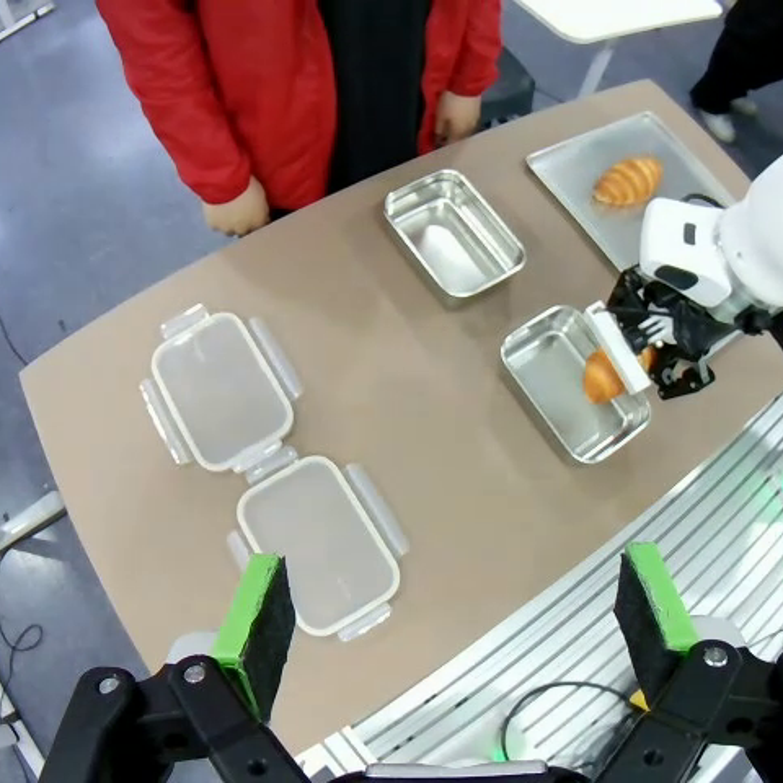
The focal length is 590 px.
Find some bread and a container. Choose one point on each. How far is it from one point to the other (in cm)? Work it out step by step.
Bread: pixel (630, 180), depth ≈ 83.7 cm
Container: pixel (460, 245), depth ≈ 79.9 cm
Gap across the image ≈ 28.8 cm
Depth gap = 83.7 - 79.9 = 3.8 cm
Distance = sqrt(gap across the image^2 + depth gap^2) = sqrt(28.8^2 + 3.8^2) = 29.0 cm
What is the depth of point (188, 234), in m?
1.692
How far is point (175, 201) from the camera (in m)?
1.726
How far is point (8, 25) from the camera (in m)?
1.871
